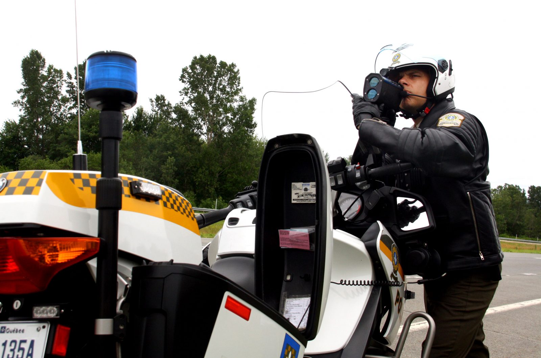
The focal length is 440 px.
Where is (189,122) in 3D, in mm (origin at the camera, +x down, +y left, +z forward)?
(-6107, 8680, 47281)

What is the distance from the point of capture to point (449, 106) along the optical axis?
8.80 feet

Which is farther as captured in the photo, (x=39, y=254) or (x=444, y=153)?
(x=444, y=153)

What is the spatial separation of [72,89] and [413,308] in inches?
1037

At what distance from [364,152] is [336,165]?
1.44 ft

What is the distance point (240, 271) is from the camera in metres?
2.09

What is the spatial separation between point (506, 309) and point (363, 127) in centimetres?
532

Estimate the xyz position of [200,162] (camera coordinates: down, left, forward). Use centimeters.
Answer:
(-173, 723, 4547)

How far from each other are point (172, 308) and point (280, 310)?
0.79 m

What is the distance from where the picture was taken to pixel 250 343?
1.40m

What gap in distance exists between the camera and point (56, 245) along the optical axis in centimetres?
114

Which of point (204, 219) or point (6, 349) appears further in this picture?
point (204, 219)

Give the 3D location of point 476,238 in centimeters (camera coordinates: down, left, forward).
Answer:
(33, -114, 244)

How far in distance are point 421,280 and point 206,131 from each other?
148ft

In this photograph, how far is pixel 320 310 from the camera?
66.6 inches

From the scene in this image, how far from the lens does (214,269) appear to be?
6.97 ft

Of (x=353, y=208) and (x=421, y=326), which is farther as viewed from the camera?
(x=421, y=326)

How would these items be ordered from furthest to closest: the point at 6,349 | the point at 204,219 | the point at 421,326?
the point at 421,326 → the point at 204,219 → the point at 6,349

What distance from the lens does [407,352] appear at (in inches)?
158

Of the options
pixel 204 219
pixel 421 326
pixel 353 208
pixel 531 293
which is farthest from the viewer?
pixel 531 293

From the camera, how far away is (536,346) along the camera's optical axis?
179 inches

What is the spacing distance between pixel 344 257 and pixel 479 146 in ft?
3.33

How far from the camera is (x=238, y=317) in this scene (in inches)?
54.0
